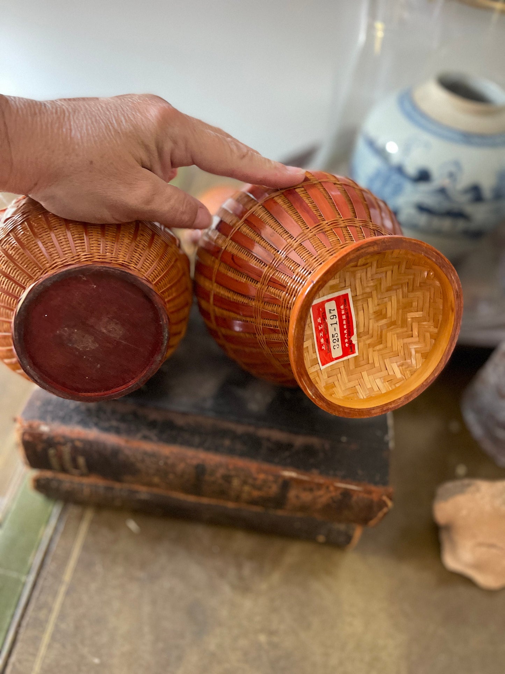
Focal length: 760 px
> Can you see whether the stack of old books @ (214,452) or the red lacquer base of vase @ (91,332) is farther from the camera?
The stack of old books
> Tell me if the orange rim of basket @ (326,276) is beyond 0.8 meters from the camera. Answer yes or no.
No
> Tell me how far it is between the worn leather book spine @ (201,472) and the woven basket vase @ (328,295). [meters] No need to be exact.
Approx. 0.16 meters
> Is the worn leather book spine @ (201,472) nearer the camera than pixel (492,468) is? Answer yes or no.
Yes
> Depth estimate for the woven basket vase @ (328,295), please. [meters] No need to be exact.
Approx. 0.39 meters
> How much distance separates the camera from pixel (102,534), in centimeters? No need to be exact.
Approx. 53 centimeters
